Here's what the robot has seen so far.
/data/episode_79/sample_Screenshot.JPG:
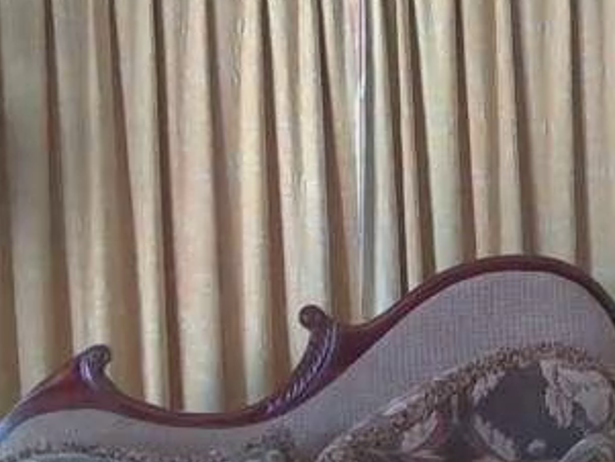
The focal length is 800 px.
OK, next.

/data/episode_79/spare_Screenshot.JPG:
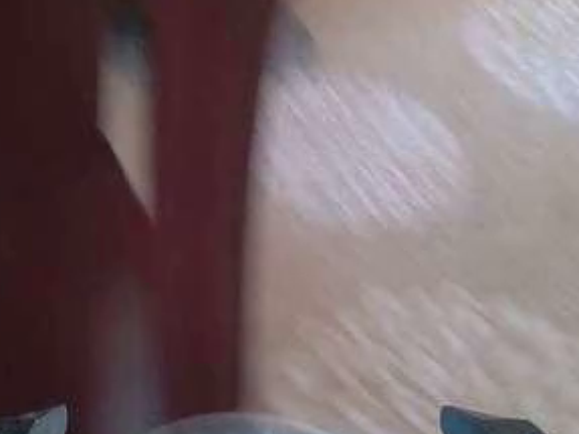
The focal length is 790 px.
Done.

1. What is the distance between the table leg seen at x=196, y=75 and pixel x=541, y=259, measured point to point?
2.2 ft
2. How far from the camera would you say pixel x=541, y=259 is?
3.2 ft
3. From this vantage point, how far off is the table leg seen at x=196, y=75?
1.3 ft
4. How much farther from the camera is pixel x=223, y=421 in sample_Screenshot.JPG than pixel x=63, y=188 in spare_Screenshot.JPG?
3.8 ft
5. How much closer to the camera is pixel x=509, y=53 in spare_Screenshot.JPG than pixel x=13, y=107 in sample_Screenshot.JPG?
4.4 ft
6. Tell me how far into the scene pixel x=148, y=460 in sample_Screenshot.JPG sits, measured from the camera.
6.0 ft
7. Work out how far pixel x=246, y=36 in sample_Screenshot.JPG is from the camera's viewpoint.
8.7 ft
